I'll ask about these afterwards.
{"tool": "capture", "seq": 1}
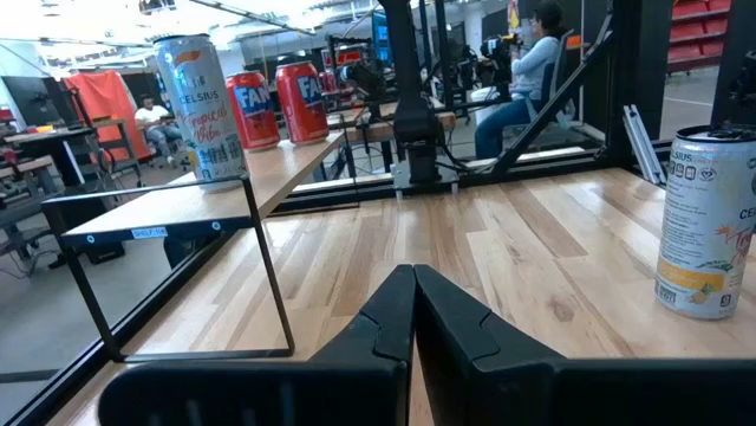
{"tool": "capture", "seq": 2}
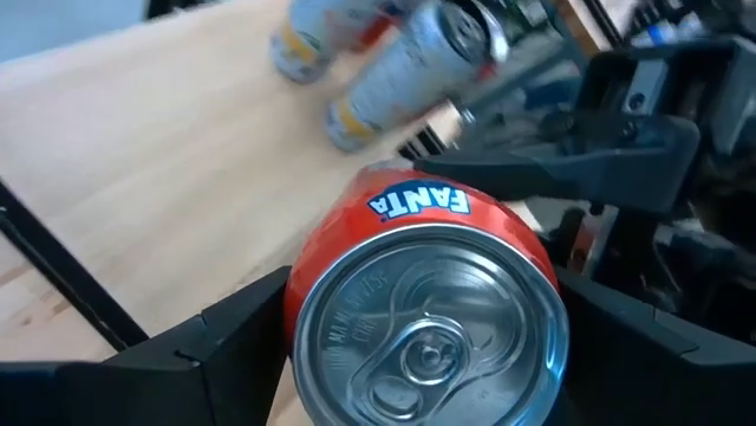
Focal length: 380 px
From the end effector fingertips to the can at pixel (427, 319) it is 3 centimeters.
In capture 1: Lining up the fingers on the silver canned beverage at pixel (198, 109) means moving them 21 centimeters to the left and 2 centimeters up.
